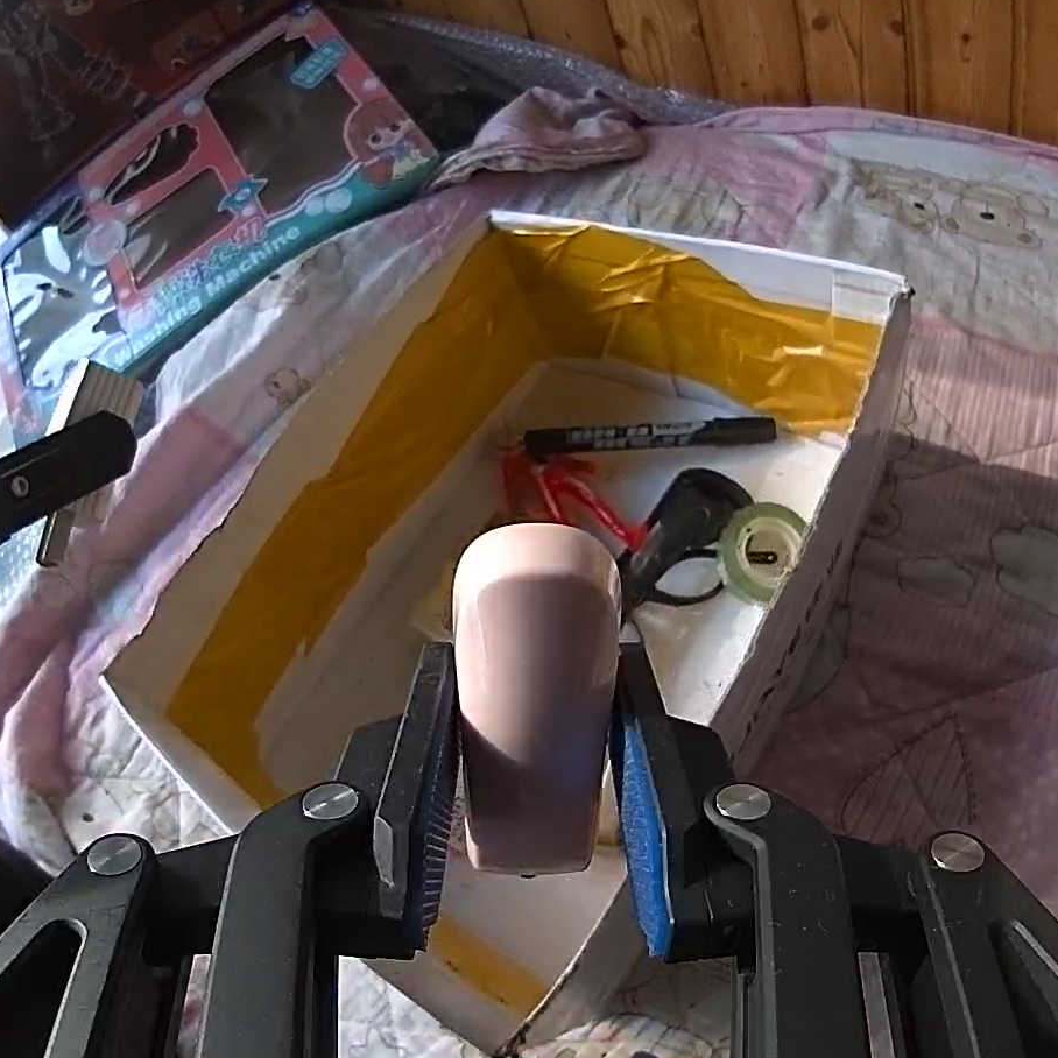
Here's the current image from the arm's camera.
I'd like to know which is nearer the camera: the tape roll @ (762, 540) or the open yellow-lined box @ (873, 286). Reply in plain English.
The tape roll @ (762, 540) and the open yellow-lined box @ (873, 286) differ in depth, and the closer of them is the open yellow-lined box.

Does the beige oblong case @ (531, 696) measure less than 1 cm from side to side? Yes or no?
no

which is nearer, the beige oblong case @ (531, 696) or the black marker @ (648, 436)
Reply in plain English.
In this photo, of the beige oblong case @ (531, 696) and the black marker @ (648, 436), the one closer to the camera is the beige oblong case.

